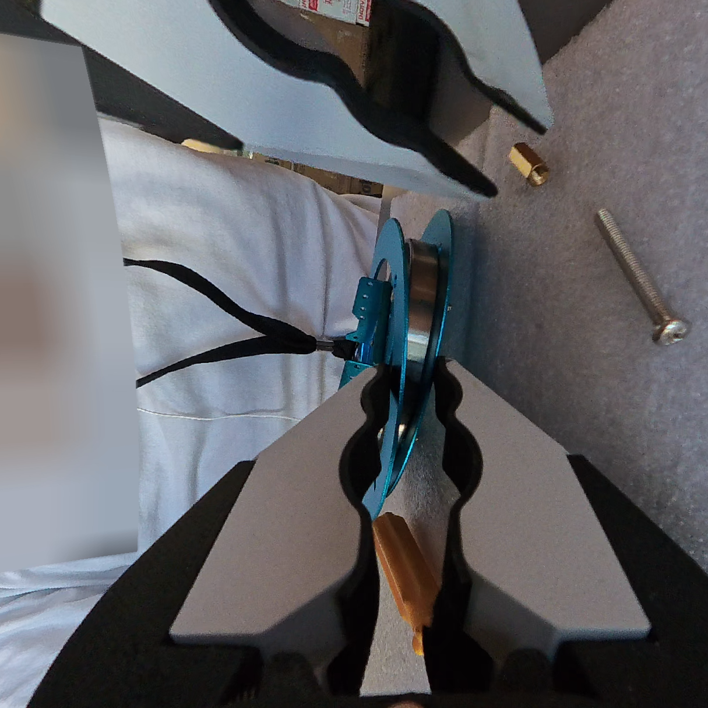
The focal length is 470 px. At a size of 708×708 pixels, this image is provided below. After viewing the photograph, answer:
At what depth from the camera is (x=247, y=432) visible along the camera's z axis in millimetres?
353

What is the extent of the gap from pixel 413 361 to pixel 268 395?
232 mm

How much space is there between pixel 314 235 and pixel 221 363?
0.398 feet

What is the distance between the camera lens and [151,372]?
1.118ft

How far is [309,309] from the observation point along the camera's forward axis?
368mm

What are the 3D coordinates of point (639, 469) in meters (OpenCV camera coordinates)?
(0.058, 0.024, 0.087)

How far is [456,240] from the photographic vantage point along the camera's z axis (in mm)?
194

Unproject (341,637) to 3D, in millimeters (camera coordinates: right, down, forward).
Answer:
(-2, 44, 69)

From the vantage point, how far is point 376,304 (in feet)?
0.630

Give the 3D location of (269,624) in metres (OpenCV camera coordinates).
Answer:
(-0.011, 0.038, 0.063)

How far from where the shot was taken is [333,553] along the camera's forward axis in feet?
0.239

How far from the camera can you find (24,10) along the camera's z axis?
0.110 meters

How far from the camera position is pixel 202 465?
1.131 feet

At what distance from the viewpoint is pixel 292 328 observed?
34.5 centimetres

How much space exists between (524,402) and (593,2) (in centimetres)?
10.4
